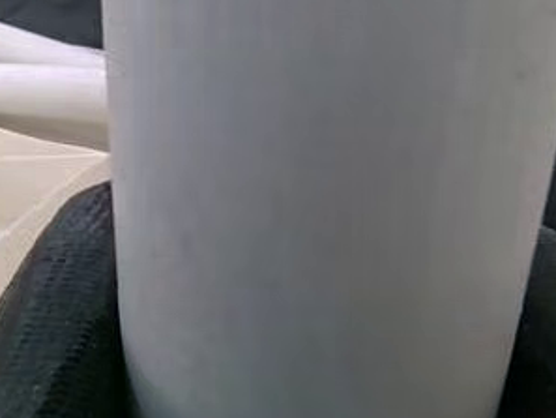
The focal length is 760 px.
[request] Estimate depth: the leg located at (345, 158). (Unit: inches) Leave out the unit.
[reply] 2
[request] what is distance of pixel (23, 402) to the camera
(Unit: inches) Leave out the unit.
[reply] 2
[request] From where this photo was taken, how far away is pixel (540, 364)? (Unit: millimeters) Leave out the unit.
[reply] 66
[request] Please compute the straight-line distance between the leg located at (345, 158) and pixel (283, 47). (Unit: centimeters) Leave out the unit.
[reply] 1
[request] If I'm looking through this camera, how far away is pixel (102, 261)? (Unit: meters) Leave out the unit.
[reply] 0.07
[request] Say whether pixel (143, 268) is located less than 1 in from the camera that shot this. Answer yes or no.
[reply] no
